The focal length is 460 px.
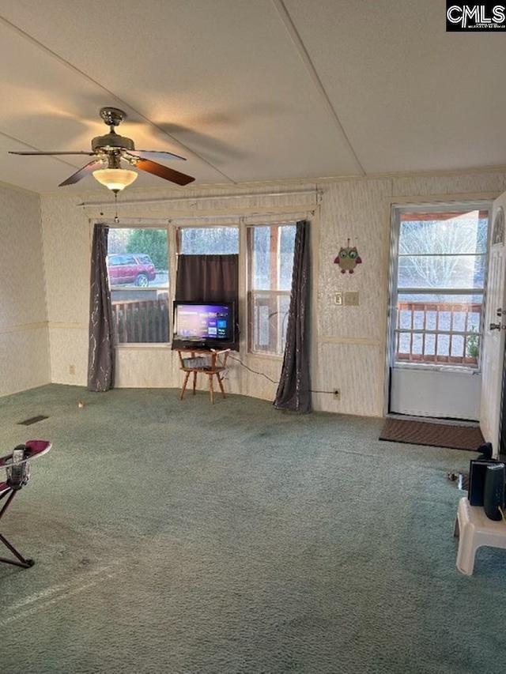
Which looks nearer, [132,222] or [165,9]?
[165,9]

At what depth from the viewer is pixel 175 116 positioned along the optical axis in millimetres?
2811

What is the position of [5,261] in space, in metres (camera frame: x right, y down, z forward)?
(-2.74, -0.84, 5.11)

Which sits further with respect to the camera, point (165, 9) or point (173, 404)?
point (173, 404)

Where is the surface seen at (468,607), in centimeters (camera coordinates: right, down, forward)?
(91, 114, 194)

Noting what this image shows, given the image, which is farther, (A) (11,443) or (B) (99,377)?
(B) (99,377)

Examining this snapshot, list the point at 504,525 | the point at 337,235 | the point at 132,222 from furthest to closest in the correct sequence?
the point at 132,222 > the point at 337,235 > the point at 504,525

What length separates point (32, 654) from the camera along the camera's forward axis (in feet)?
5.56

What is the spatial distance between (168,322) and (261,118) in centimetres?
310

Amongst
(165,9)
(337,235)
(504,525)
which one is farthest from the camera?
(337,235)

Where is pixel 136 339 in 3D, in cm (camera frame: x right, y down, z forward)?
(-142, 3, 563)

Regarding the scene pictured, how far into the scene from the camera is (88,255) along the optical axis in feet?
18.0

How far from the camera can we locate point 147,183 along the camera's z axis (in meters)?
4.91

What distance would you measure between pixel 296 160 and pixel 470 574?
3129 mm

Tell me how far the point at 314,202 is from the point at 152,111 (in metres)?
2.17

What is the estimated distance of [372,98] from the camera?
2.53 meters

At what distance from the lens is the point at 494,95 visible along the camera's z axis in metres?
2.44

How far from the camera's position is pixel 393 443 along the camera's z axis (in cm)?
381

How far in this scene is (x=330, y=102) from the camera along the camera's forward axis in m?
2.59

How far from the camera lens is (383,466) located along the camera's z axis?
11.0 feet

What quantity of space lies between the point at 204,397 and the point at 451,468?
272 cm

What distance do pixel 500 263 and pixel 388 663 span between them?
282 cm

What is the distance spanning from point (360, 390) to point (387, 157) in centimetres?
216
